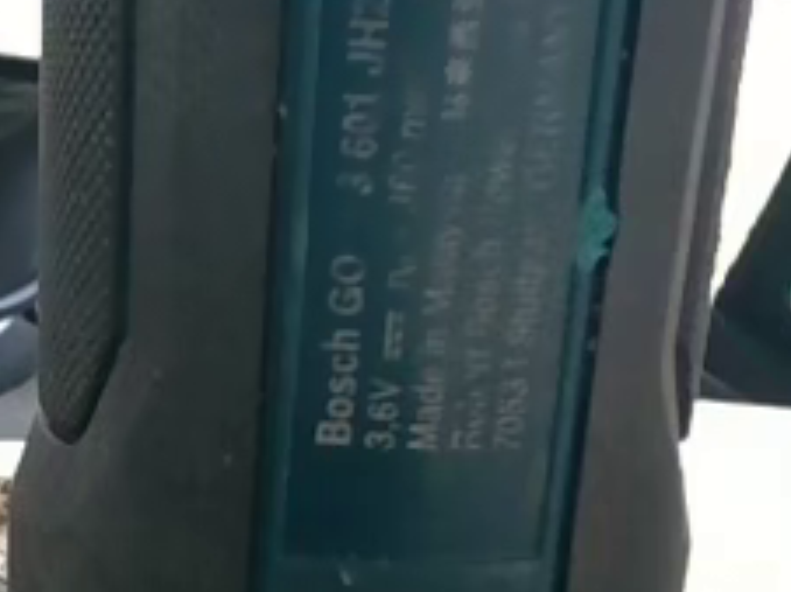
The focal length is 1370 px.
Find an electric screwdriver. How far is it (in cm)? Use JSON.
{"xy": [397, 29], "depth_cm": 5.8}
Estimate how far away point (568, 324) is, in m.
0.062
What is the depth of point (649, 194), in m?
0.062
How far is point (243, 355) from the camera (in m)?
0.062
